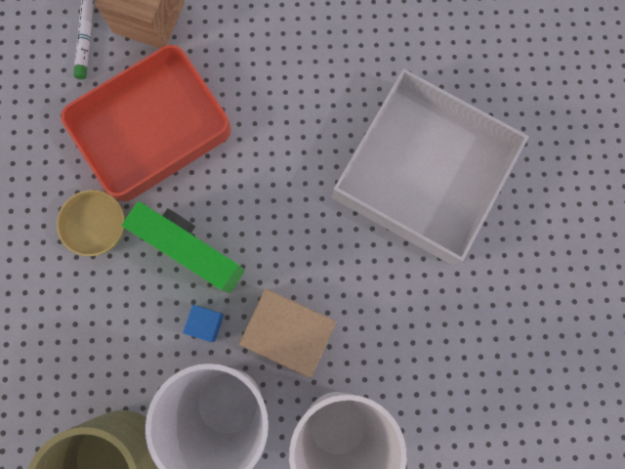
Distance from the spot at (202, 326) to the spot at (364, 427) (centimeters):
14.0
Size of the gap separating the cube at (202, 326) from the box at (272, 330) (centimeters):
1.9
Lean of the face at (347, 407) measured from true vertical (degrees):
90
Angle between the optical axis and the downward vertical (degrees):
9
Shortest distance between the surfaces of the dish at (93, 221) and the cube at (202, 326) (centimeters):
7.6
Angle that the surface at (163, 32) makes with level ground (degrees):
90
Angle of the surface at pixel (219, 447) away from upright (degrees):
6
